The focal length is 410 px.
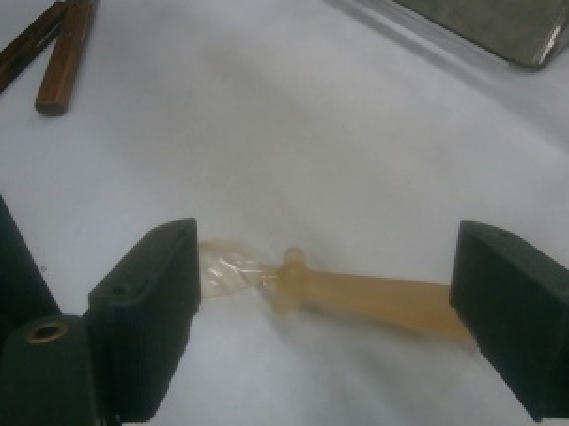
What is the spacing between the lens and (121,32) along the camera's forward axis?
26.9 centimetres

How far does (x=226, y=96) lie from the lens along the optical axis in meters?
0.228

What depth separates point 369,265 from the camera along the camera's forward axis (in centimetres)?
16.8

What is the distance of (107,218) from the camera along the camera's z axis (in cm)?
19.7

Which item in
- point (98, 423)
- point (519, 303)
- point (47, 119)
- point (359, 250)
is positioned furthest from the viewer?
point (47, 119)

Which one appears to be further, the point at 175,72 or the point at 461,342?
the point at 175,72

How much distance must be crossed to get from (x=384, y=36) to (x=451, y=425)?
0.200 meters

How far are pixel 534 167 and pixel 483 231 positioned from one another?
0.114 m

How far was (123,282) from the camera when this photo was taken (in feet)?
0.233

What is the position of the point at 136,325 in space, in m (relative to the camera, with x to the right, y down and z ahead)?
(-0.024, 0.018, 0.066)

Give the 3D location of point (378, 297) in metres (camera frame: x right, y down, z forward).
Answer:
(0.034, 0.031, 0.148)

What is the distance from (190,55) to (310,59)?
0.243 feet

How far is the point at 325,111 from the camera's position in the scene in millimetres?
213

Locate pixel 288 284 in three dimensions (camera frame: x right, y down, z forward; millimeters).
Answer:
(1, 27, 153)

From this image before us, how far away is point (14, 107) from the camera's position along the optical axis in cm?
24.6

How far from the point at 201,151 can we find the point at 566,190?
6.65 inches

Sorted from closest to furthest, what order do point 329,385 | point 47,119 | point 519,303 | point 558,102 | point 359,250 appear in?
1. point 519,303
2. point 329,385
3. point 359,250
4. point 558,102
5. point 47,119

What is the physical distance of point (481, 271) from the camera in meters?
0.087

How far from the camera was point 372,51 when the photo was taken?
23.0cm

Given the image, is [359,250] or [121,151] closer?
[359,250]

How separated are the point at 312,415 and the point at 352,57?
7.24 inches

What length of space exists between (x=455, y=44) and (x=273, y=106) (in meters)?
0.107
